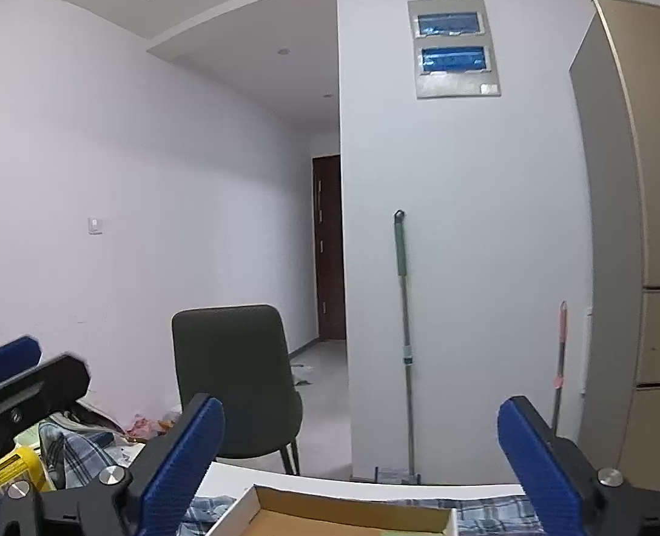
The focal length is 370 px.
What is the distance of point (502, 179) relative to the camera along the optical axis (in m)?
1.229

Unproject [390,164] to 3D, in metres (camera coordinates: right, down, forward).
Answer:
(0.226, -0.401, 1.382)

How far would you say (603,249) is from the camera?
97.8 cm

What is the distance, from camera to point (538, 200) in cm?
118.4

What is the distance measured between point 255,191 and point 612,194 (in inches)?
111.73

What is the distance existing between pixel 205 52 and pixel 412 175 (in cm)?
177.7

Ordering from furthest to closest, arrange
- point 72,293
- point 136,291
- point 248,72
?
1. point 248,72
2. point 136,291
3. point 72,293

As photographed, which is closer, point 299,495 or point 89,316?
point 299,495

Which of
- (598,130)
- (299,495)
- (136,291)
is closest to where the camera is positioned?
(299,495)

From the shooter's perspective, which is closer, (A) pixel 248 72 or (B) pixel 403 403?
(B) pixel 403 403

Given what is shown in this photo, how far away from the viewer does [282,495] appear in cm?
37.7

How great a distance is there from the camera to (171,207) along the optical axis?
2.246 m

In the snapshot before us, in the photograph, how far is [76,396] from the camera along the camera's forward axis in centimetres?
11.4

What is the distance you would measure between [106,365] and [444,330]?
1.688 metres

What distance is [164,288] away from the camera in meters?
2.179

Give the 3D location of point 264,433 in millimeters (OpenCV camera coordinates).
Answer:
(-226, 550, 1150)

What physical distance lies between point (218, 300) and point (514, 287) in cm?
211.9

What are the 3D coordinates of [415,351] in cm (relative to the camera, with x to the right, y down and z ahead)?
(32.5, 31.8, 136.6)

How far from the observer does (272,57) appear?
2337 mm

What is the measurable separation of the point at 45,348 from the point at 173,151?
1.469 m

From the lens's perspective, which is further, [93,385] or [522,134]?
[93,385]

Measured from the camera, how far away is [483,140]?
49.08 inches

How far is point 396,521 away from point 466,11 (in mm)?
1694
